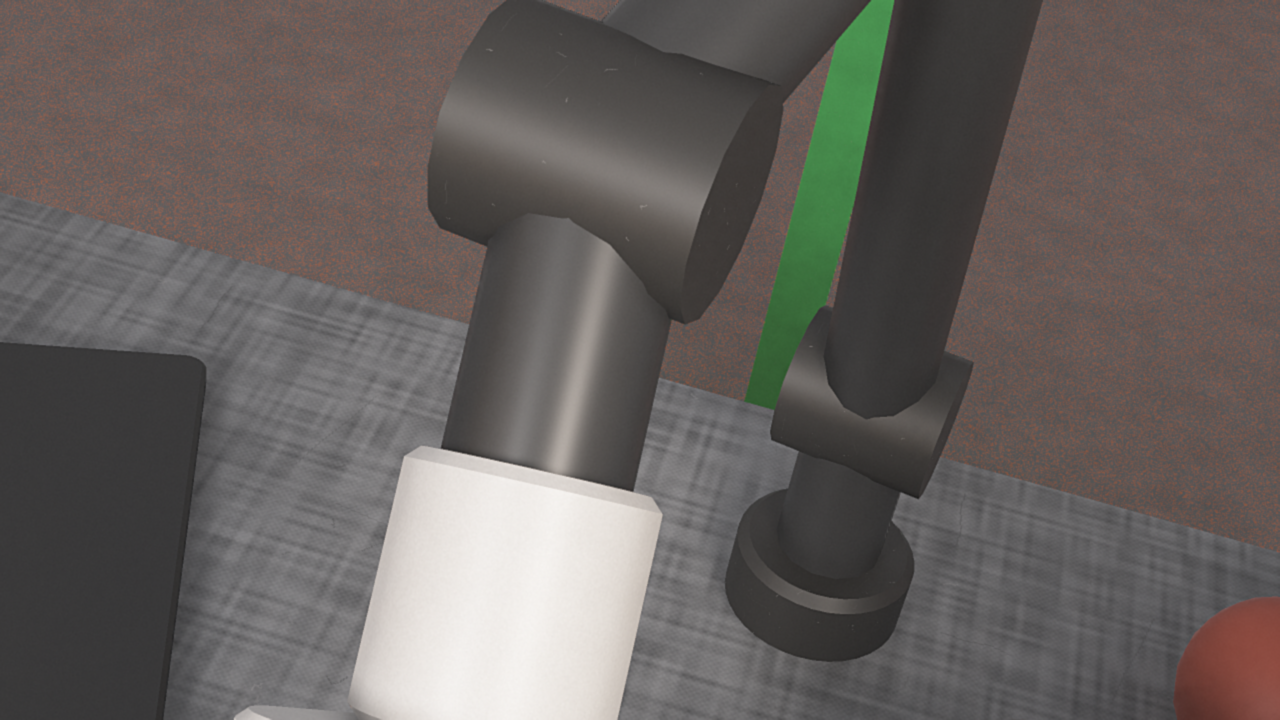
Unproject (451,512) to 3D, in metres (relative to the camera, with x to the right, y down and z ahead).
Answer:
(-0.038, 0.031, 0.394)

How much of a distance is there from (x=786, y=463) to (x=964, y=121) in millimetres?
311

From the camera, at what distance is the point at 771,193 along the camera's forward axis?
2.780 meters

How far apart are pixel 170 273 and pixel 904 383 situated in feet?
1.241

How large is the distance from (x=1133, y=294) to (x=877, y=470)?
2.106 metres

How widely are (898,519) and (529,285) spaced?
1.551 ft

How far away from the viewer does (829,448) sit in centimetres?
72.0

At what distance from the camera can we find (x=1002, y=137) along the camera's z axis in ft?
1.967

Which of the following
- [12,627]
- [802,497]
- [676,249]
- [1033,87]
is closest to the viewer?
[676,249]

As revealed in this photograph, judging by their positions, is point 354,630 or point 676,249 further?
point 354,630

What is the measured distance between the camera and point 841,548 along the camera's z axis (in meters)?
0.751

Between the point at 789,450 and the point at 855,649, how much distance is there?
130 mm

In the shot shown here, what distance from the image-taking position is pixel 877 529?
2.464ft

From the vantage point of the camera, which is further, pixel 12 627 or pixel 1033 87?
pixel 1033 87

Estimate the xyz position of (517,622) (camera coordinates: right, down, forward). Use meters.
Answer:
(-0.024, 0.052, 0.389)

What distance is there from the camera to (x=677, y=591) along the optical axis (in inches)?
31.16

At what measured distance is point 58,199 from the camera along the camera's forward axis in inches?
97.95

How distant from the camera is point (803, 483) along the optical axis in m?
0.747

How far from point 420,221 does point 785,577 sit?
1.877 metres

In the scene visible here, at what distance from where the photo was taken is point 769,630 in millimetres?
767

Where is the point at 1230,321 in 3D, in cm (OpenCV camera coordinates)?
(82.3, -5.4, 271.7)

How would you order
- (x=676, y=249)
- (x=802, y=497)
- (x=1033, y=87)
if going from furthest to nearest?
1. (x=1033, y=87)
2. (x=802, y=497)
3. (x=676, y=249)

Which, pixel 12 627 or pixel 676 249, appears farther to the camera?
pixel 12 627
